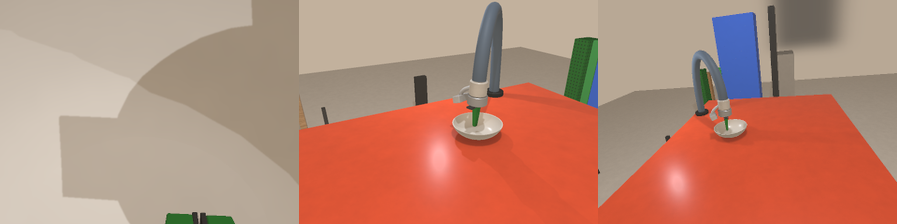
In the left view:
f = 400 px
### In terms of distance to the camera, which is greater: the spot at pixel [162, 19] or the spot at pixel [205, 196]?
[a] the spot at pixel [205, 196]
[b] the spot at pixel [162, 19]
a

### How much distance separates the camera from the bowl located at [128, 97]?
[a] 3.9 in
[b] 8.7 in
[c] 5.8 in
[d] 13.0 in
a

### Checking: how far is the spot at pixel [24, 143] from my camera right now?
[a] 4.1 in
[b] 2.1 in
[c] 15.6 in
[d] 8.0 in
a

### Please report the distance between the lens and the spot at pixel [261, 104].
[a] 3.7 in
[b] 10.1 in
[c] 6.1 in
[d] 2.2 in
a

### is the spot at pixel [261, 174] further away than 2 in from cam
[a] No
[b] Yes
b

### What depth would a depth sensor at the camera report for the spot at pixel [249, 158]?
[a] 2.7 in
[b] 8.5 in
[c] 5.8 in
[d] 4.0 in
d

